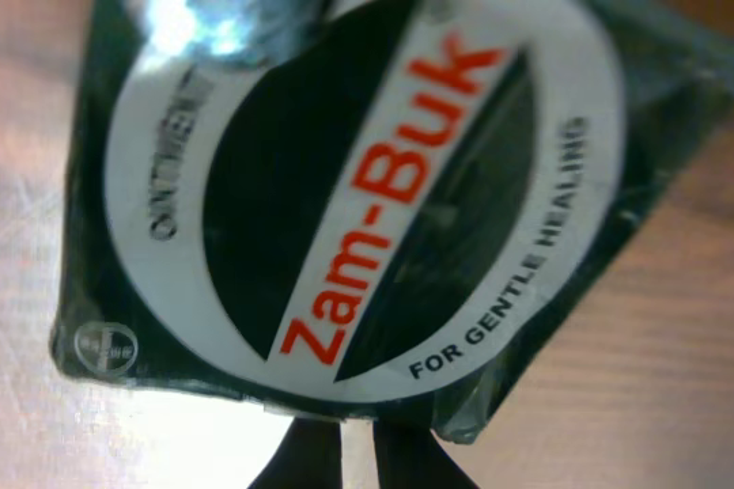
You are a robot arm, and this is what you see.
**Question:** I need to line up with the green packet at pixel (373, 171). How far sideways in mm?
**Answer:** Right: 4 millimetres

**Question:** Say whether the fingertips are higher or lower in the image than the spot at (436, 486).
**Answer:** Higher

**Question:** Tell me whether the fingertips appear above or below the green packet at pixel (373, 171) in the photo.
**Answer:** Below

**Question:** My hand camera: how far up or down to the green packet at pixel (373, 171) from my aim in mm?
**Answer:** Up: 56 millimetres

